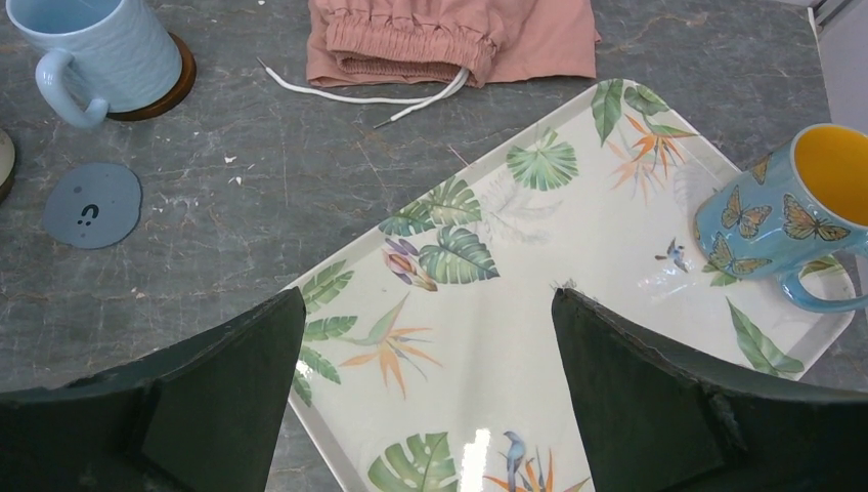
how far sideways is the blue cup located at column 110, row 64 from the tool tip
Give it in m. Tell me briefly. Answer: Approximately 0.268 m left.
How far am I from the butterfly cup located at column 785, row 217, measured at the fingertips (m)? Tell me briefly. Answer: About 0.303 m straight-line.
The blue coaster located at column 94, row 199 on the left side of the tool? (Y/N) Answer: Y
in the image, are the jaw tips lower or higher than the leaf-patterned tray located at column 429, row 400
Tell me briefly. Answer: In the image, the jaw tips appear higher than the leaf-patterned tray located at column 429, row 400.
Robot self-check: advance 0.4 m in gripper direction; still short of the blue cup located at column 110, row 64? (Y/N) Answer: N
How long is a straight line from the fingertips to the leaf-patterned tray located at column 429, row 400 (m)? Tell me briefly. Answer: Around 0.219 m to the leaf-patterned tray.
